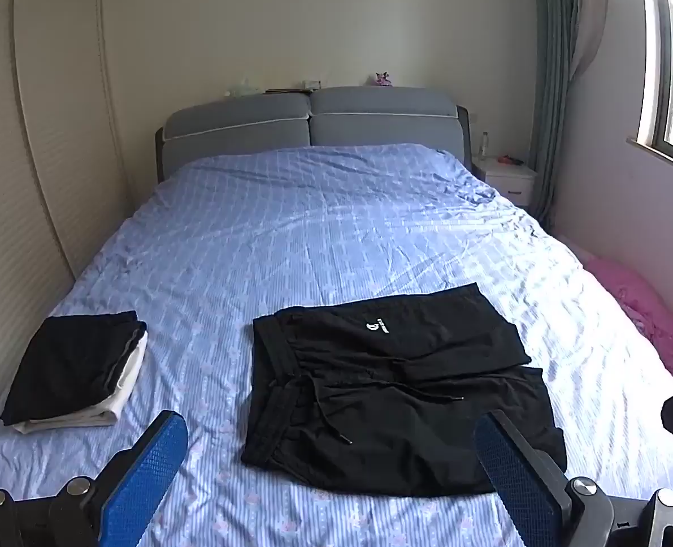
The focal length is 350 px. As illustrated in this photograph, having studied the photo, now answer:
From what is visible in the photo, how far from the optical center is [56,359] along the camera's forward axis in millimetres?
484

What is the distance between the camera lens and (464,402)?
51.7 cm

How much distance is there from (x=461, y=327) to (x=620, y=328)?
451 mm

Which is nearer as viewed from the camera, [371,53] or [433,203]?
[433,203]

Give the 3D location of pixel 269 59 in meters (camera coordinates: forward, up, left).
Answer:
(1.900, 1.379, 0.415)

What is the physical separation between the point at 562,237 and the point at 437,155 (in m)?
1.039

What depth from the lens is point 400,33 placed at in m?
1.843

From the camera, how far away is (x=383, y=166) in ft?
5.144

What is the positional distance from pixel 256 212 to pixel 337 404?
0.839 metres

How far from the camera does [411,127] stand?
187.1cm

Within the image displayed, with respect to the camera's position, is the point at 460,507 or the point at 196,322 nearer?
the point at 460,507

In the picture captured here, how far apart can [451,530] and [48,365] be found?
2.398 ft

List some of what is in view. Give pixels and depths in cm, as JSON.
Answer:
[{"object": "nightstand", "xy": [508, 179], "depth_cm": 207.8}, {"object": "blue striped bed", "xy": [335, 247], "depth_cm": 95.7}]

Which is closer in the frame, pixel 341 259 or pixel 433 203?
pixel 341 259

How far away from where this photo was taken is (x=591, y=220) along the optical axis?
5.461 feet

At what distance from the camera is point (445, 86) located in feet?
6.693

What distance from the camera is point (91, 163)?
1.711m

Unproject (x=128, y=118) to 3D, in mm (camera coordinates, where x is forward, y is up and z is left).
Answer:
(1972, 1143, 1440)
